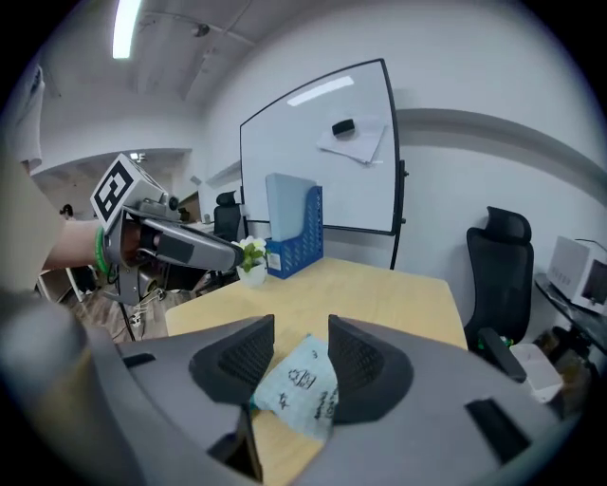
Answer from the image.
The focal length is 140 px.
How far off is the point at (288, 156) from whoever took this picture? 79.3cm
How far off is the point at (415, 234) from whoever took this picture? 73.9cm
How far off is the point at (257, 145) from whoever took this picture? 92.3cm
How far off is the point at (305, 272) from whoever took this picture? 49.8cm
How far off is the point at (177, 313) from whoever took this picture? 27.0cm
How far off is the point at (349, 356) from whoever took this picture? 7.3cm
Calculate the distance from the point at (340, 202) to the point at (415, 234). 52.3cm
What's the z-distance of the point at (340, 202) from the camera? 69.6cm
